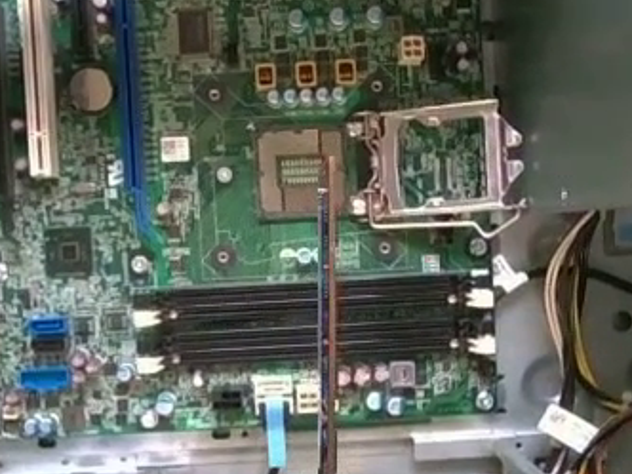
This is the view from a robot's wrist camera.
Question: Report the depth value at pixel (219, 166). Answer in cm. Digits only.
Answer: 35

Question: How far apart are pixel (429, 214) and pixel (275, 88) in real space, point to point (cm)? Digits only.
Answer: 9

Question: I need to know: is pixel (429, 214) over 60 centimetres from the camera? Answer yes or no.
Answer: no

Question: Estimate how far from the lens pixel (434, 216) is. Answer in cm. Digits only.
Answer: 35

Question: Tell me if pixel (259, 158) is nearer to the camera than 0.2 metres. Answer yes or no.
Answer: no

